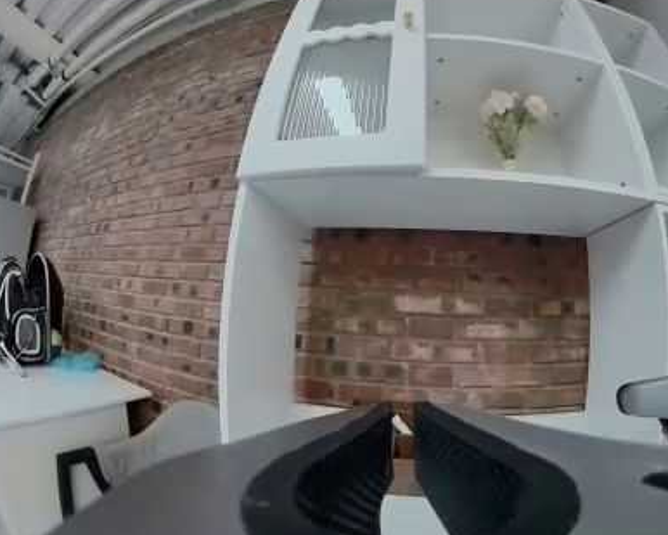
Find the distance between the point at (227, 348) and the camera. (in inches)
15.4 in

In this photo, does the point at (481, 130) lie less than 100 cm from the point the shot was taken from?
yes

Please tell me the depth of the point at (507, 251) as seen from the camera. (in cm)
55.6 cm

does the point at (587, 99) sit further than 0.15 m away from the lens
yes

